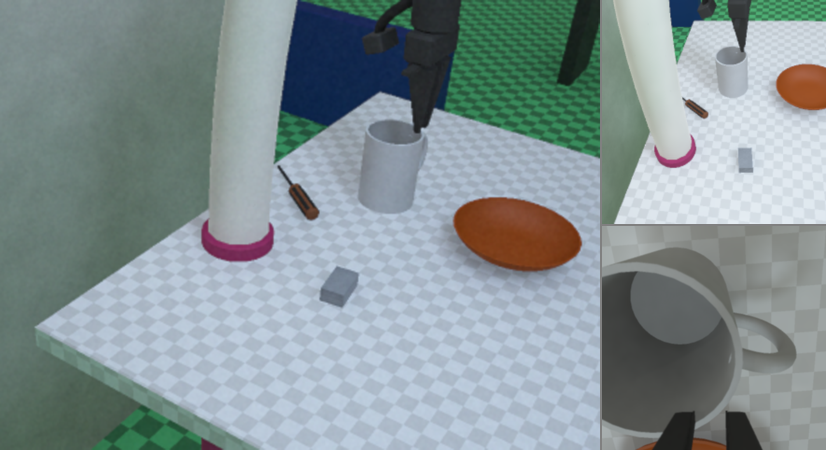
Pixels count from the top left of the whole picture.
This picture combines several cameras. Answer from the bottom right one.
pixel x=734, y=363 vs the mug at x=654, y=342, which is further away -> mug at x=654, y=342
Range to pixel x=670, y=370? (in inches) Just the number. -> 6.6
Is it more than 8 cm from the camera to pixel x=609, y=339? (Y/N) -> Y
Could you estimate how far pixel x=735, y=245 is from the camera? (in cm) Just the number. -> 18.3
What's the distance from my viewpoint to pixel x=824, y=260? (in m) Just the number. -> 0.187
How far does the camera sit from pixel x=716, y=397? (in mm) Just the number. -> 117
